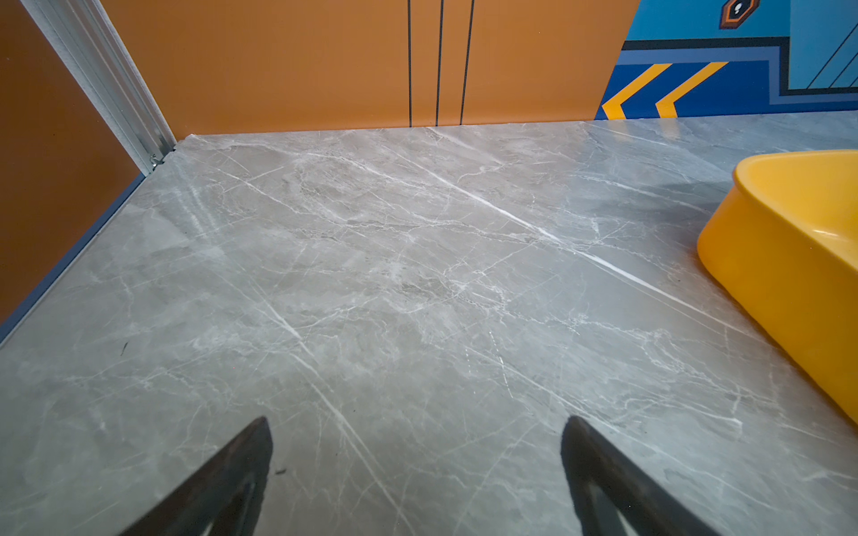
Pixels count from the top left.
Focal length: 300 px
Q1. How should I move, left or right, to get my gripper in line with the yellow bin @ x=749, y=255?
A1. I'd say right.

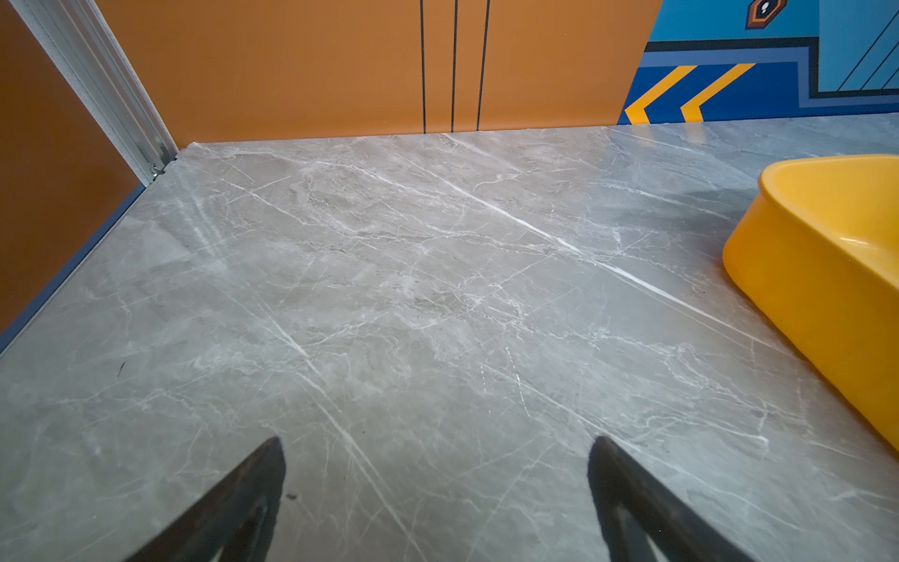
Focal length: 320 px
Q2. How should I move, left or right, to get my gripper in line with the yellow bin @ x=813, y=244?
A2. I'd say right.

